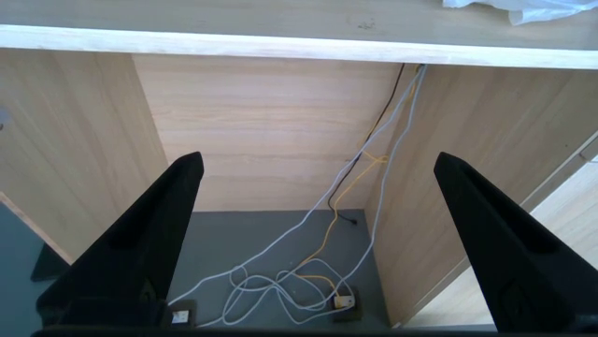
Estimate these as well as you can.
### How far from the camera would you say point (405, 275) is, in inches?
Looks like 40.0 in.

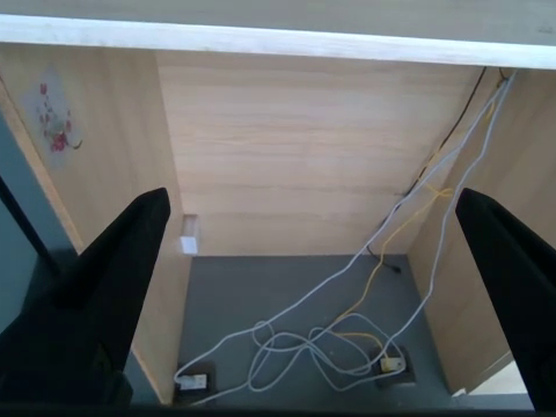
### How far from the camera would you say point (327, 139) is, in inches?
Looks like 41.2 in.

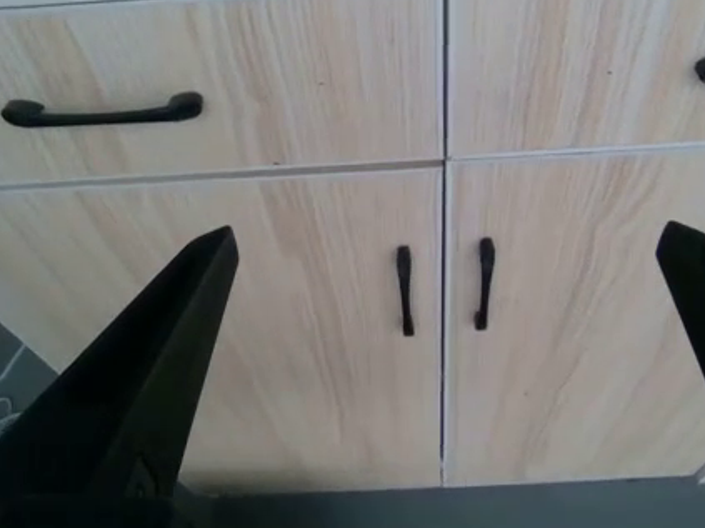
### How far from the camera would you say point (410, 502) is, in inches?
Looks like 43.1 in.

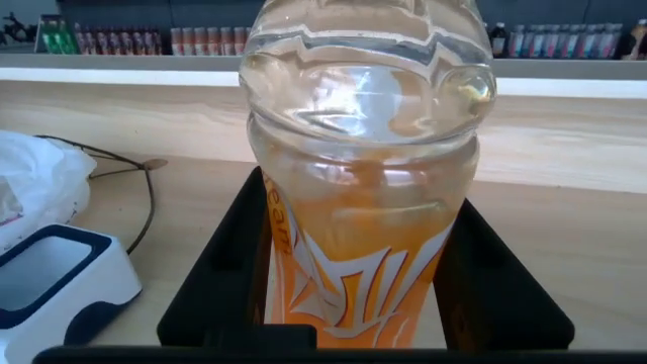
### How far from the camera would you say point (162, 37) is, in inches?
Looks like 83.0 in.

